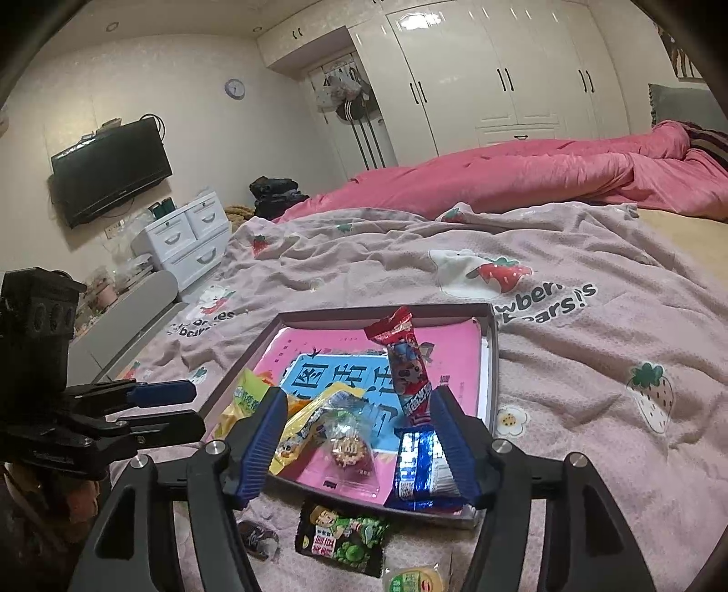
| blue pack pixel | (421, 469) |
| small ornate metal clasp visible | false |
